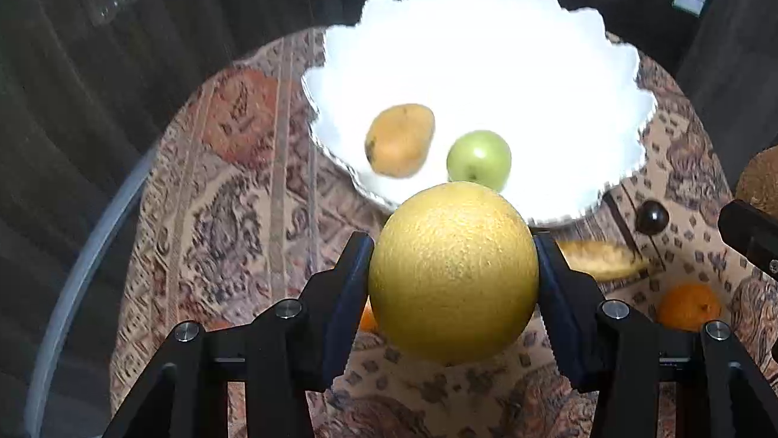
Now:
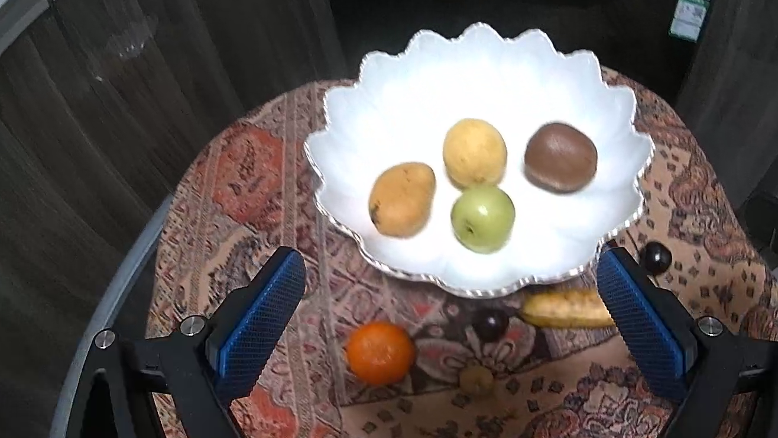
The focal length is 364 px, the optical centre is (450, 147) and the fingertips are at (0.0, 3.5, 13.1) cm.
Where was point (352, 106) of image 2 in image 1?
[351, 44]
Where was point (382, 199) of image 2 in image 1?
[379, 137]
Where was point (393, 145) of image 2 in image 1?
[392, 86]
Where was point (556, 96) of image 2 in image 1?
[558, 48]
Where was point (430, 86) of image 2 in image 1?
[432, 31]
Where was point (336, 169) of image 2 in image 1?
[333, 104]
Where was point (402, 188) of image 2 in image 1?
[401, 127]
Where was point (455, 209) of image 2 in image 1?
[452, 151]
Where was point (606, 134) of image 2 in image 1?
[607, 89]
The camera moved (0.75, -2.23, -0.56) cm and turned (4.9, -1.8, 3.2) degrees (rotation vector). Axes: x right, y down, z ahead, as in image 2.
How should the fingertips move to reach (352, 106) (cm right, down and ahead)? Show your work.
Same point in image 1: (351, 44)
Lens distortion: too large to triangulate
Depth: about 33.4 cm
Right of the camera: about -9.3 cm
Down from the camera: about -3.9 cm
Offset = (right, down, depth) - fingertips = (-9.3, -3.9, 33.4) - (0.0, 3.5, 13.1) = (-9.3, -7.4, 20.3) cm
Between the fingers? no
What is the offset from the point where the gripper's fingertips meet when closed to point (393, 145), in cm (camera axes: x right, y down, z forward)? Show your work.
Same point in image 1: (392, 86)
Lens distortion: small
Without the rotation = (392, 86) rotated by (-4.9, 1.8, -3.2) degrees = (402, 121)
Shift in y = 121 - 145 = -24 px
Pixels from centre = 121 - 147 = -26 px
Depth = (focal length * move down - pixels from centre * move ahead) / shift = (364 * (-2.23) - (-26) * (-0.56)) / (-24) = (-811.72 - 14.56) / (-24) = -826.28 / (-24) = 34.4 cm
Right of the camera = (x - centre x) * depth / focal length = (393 - 450) * 34.4 / 364 = -5.4 cm
Down from the camera = (y - centre y) * depth / focal length = (145 - 147) * 34.4 / 364 = -0.2 cm
Offset = (right, down, depth) - fingertips = (-5.4, -0.2, 34.4) - (0.0, 3.5, 13.1) = (-5.4, -3.7, 21.3) cm
Between the fingers? no
